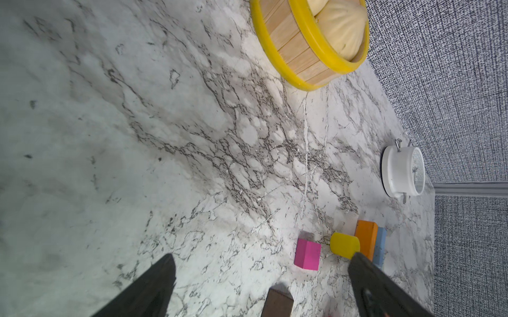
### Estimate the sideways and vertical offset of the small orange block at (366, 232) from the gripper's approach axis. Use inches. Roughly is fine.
right by 7 / down by 6

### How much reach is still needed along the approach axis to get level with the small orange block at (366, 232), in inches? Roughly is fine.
6

